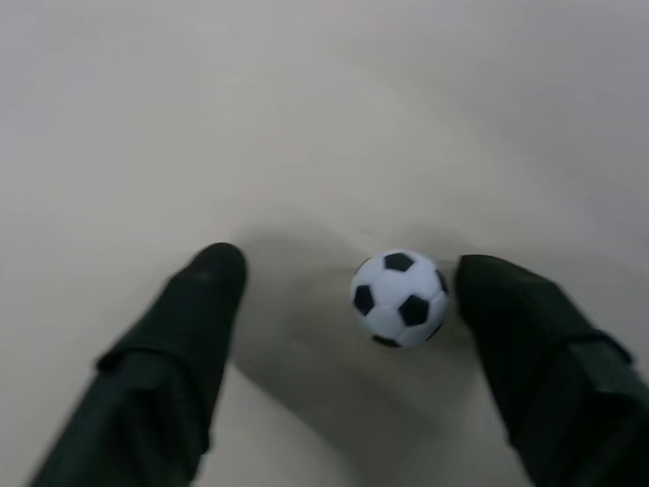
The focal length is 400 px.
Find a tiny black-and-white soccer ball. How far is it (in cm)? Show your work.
Location: (400, 298)
Opposite edges: (385, 253), (416, 345)
Size in the image = √((416 − 385)² + (345 − 253)²) = 97 px
True size ≈ 2.1 cm
Distance from the camera = focal length × true size ÷ size in the image = 400 × 2.1 ÷ 97 = 8.7 cm
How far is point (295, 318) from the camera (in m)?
0.099
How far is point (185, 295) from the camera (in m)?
0.074
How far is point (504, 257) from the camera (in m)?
0.097
